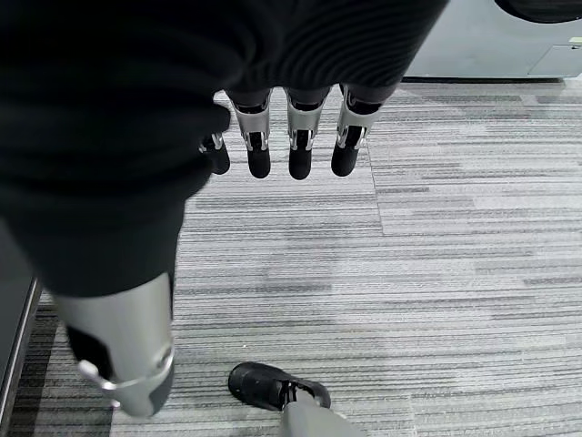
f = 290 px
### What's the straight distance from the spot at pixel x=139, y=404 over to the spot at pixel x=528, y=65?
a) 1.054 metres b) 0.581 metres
a) 1.054 metres

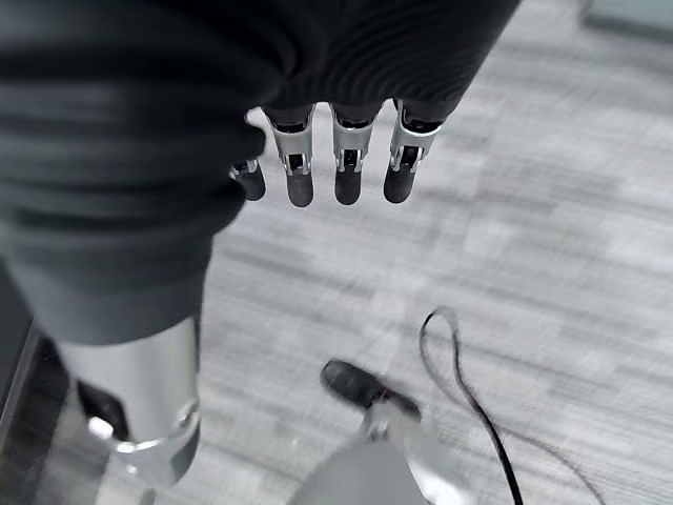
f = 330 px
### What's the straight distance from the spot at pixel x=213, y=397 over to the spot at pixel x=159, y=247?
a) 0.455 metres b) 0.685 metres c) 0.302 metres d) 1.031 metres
b) 0.685 metres

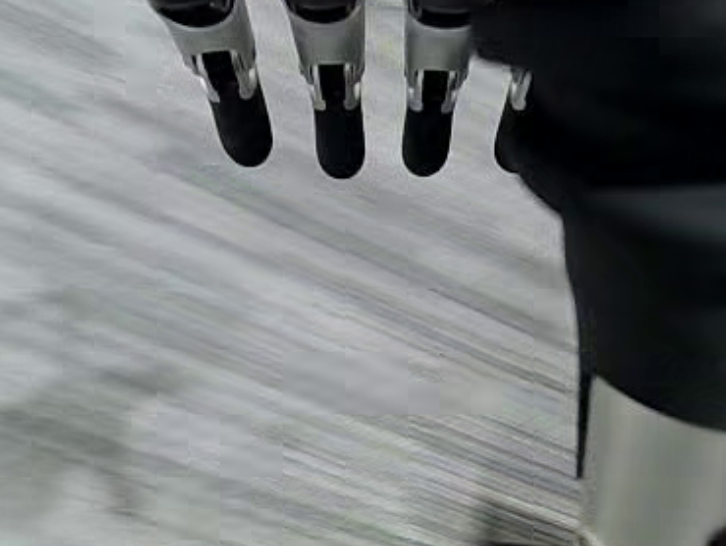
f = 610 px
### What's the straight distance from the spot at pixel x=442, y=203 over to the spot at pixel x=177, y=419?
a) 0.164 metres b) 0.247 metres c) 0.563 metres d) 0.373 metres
d) 0.373 metres

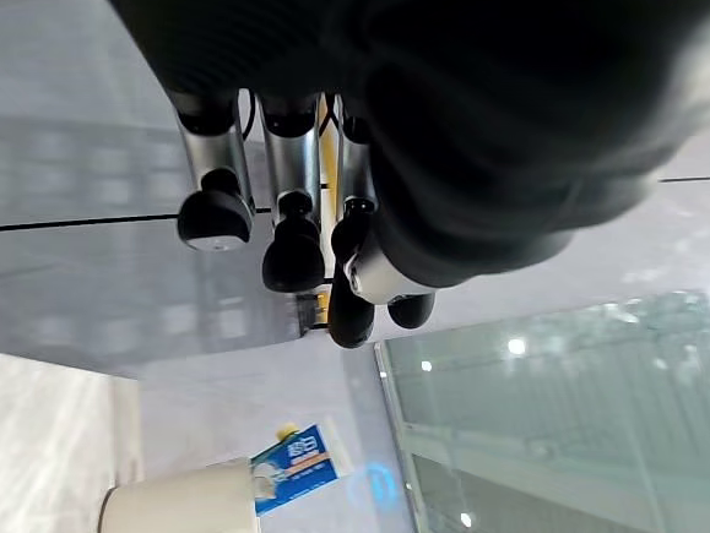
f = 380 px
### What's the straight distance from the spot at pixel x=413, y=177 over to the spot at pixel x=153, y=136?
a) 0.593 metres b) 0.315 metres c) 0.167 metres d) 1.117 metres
a) 0.593 metres

